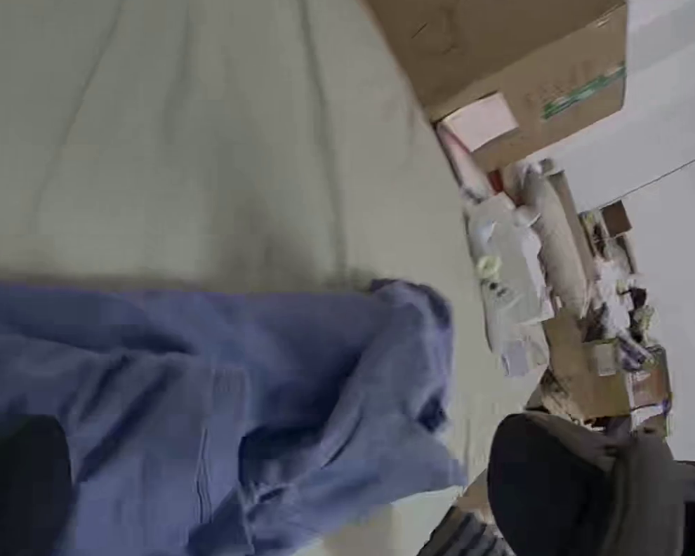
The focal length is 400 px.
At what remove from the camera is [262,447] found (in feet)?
0.579

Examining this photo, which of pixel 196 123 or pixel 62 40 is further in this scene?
pixel 196 123

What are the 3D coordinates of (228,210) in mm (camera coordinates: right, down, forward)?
(-71, -40, 230)

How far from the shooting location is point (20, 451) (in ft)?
0.183

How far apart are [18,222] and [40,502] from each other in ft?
0.396

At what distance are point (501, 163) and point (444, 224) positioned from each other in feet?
2.172

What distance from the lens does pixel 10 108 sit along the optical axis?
12.6 centimetres

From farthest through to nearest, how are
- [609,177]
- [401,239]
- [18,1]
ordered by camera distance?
[609,177] → [401,239] → [18,1]

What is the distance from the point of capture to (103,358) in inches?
5.22

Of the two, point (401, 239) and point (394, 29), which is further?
point (394, 29)

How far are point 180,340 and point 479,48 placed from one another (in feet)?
2.634

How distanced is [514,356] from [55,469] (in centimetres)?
72.7

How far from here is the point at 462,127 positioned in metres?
0.849

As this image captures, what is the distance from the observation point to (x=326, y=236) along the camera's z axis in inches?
12.16

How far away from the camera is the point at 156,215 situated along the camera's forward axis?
0.609 ft

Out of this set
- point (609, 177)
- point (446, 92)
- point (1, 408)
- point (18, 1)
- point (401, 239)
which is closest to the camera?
point (1, 408)

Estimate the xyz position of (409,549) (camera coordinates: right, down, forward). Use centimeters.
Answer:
(5.9, 22.1, 28.0)

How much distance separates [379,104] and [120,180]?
0.444 metres

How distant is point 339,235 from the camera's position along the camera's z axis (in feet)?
1.067

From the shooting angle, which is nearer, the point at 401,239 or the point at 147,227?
the point at 147,227

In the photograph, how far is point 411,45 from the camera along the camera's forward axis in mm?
779

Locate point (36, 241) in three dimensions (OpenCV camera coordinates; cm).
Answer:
(-12.7, -1.2, 13.0)

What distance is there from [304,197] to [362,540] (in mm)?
254
